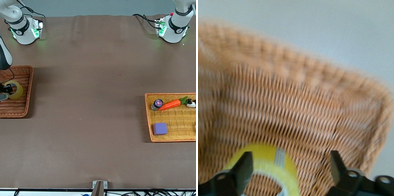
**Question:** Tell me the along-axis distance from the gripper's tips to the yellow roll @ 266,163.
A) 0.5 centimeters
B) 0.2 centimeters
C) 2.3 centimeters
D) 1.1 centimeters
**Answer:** C) 2.3 centimeters

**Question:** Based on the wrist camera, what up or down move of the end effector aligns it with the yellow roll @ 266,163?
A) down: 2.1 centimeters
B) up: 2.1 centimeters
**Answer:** A) down: 2.1 centimeters

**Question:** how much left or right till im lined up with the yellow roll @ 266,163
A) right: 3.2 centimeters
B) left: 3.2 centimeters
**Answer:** B) left: 3.2 centimeters

